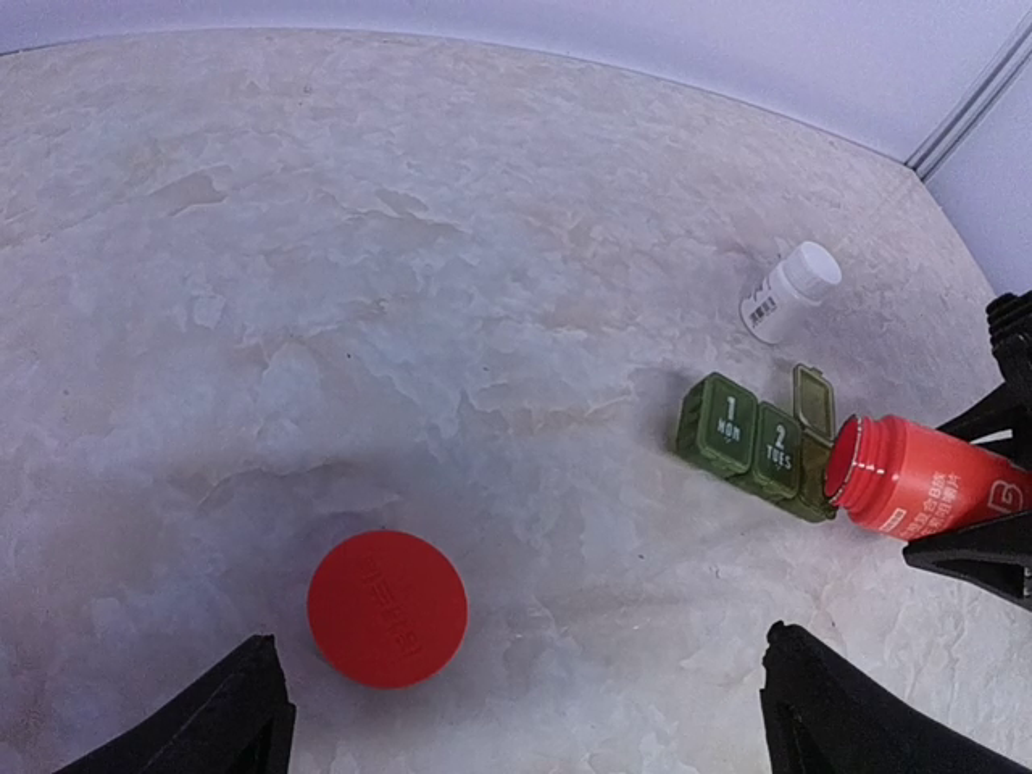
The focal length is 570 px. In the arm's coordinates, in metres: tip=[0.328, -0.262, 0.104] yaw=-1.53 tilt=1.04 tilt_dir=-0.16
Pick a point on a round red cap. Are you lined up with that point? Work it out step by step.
Round red cap: pixel (389, 608)
Spot straight below the gripper: (434, 685)
Error right in the picture ≈ -0.018 m
Error up in the picture ≈ 0.024 m
Picture right, in the arm's axes = (cos(yaw), sin(yaw)) = (cos(-1.53), sin(-1.53)) = (0.041, -0.999)
Picture up, in the arm's axes = (-sin(yaw), cos(yaw)) = (0.999, 0.041)
Move = error right × picture right + error up × picture up = -0.018 × (0.041, -0.999) + 0.024 × (0.999, 0.041) = (0.023, 0.019) m
Goal = tip + move = (0.328, -0.262) + (0.023, 0.019) = (0.351, -0.243) m
Length of the move = √(0.023² + 0.019²) = 0.030 m
Lined up (within 0.02 m)? 0.030 ≥ 0.02, so no
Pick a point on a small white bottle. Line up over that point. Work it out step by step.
Small white bottle: pixel (808, 274)
Spot straight below the gripper: (434, 685)
Error right in the picture ≈ 0.170 m
Error up in the picture ≈ 0.179 m
Picture right, in the arm's axes = (cos(yaw), sin(yaw)) = (cos(-1.53), sin(-1.53)) = (0.041, -0.999)
Picture up, in the arm's axes = (-sin(yaw), cos(yaw)) = (0.999, 0.041)
Move = error right × picture right + error up × picture up = 0.170 × (0.041, -0.999) + 0.179 × (0.999, 0.041) = (0.186, -0.162) m
Goal = tip + move = (0.328, -0.262) + (0.186, -0.162) = (0.514, -0.424) m
Length of the move = √(0.186² + (-0.162)²) = 0.247 m
Lined up before the move (within 0.02 m)? 0.247 ≥ 0.02, so no
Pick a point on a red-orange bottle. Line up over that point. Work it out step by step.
Red-orange bottle: pixel (905, 479)
Spot straight below the gripper: (434, 685)
Error right in the picture ≈ 0.174 m
Error up in the picture ≈ 0.061 m
Picture right, in the arm's axes = (cos(yaw), sin(yaw)) = (cos(-1.53), sin(-1.53)) = (0.041, -0.999)
Picture up, in the arm's axes = (-sin(yaw), cos(yaw)) = (0.999, 0.041)
Move = error right × picture right + error up × picture up = 0.174 × (0.041, -0.999) + 0.061 × (0.999, 0.041) = (0.068, -0.171) m
Goal = tip + move = (0.328, -0.262) + (0.068, -0.171) = (0.396, -0.433) m
Length of the move = √(0.068² + (-0.171)²) = 0.184 m
Lined up before the move (within 0.02 m)? 0.184 ≥ 0.02, so no
